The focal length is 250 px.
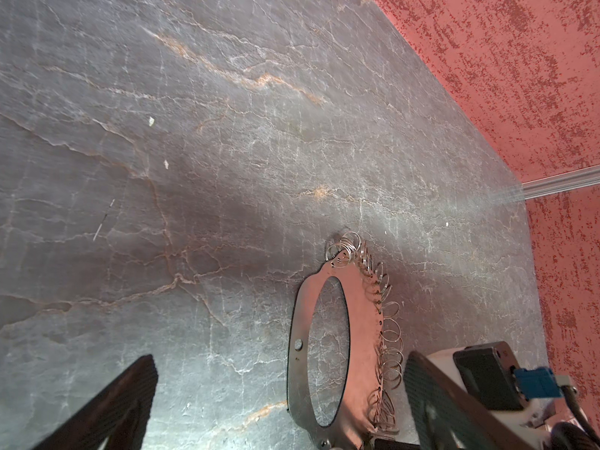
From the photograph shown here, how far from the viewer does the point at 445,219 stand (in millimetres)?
422

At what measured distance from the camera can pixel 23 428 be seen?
0.106m

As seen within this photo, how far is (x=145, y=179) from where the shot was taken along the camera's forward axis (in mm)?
156

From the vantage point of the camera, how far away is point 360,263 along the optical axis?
275 millimetres

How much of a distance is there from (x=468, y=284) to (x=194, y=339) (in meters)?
0.435

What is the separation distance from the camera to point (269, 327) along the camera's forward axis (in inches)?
7.65

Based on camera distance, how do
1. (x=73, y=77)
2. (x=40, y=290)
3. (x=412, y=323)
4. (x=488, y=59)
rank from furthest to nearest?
(x=488, y=59) > (x=412, y=323) > (x=73, y=77) > (x=40, y=290)

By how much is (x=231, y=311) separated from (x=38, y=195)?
0.418ft

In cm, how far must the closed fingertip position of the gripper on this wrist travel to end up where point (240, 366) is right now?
9.7

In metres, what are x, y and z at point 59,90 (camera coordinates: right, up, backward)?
(-0.140, 0.073, -0.135)

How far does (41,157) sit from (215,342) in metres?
0.142

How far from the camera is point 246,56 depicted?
0.227 metres

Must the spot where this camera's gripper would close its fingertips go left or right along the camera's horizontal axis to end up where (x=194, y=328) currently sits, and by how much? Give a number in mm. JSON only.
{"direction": "left", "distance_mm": 60}

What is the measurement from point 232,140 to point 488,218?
1.826 feet

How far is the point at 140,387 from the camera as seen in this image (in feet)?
0.266

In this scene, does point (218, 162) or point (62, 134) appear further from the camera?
point (218, 162)

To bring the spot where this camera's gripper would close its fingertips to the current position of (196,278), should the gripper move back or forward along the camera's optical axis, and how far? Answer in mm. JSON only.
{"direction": "forward", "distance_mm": 72}

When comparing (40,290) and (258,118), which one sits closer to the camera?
(40,290)

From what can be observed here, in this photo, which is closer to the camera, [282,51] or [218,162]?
[218,162]

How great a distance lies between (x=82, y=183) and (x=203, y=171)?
73 millimetres

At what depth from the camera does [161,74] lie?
0.573 feet

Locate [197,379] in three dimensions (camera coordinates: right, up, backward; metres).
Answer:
(-0.065, -0.091, -0.156)

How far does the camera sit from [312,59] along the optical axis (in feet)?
0.939

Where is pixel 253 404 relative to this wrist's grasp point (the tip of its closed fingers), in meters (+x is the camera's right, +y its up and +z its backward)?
(-0.024, -0.067, -0.082)

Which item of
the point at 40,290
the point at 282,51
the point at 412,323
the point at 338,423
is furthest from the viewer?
the point at 412,323

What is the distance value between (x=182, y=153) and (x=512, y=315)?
64.7 centimetres

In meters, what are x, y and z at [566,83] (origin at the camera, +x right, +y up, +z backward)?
(0.496, 0.249, -0.517)
